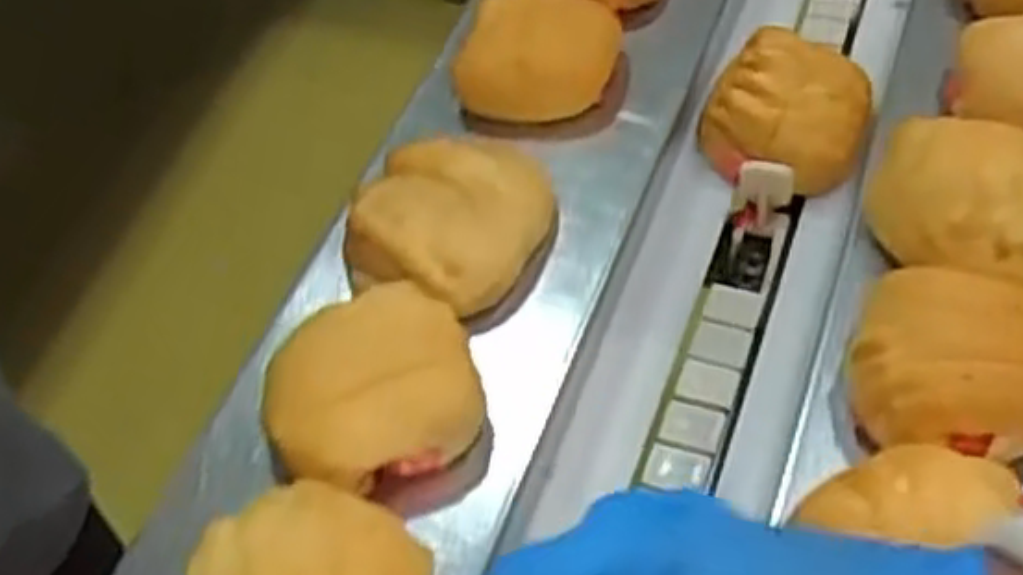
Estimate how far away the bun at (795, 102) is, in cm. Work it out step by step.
Edge pixels: (701, 113), (872, 113)
Physical span ≈ 9.7 cm
Span in the image = 872 - 701 = 171 px
Focal length ≈ 1250 px
Distance = focal length * physical span / span in the image = 1250 * 9.7 / 171 = 70.9 cm
